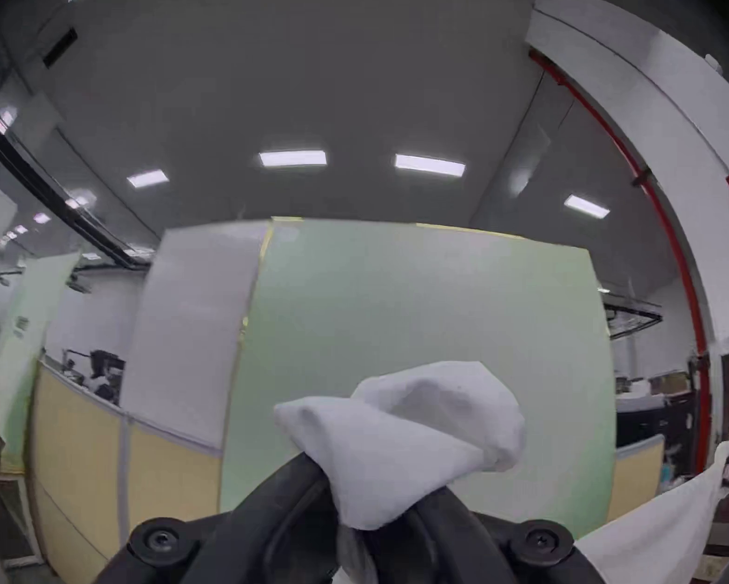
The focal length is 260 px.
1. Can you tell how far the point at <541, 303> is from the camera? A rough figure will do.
around 68 centimeters
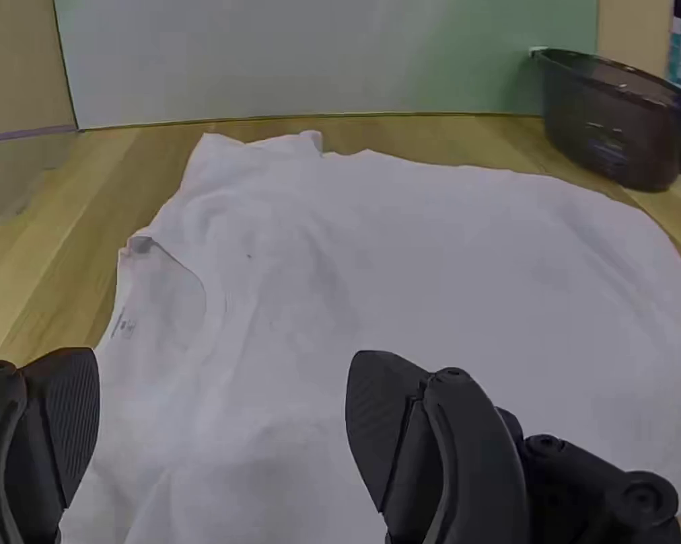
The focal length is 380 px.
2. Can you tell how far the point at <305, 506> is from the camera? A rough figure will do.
around 20 centimeters
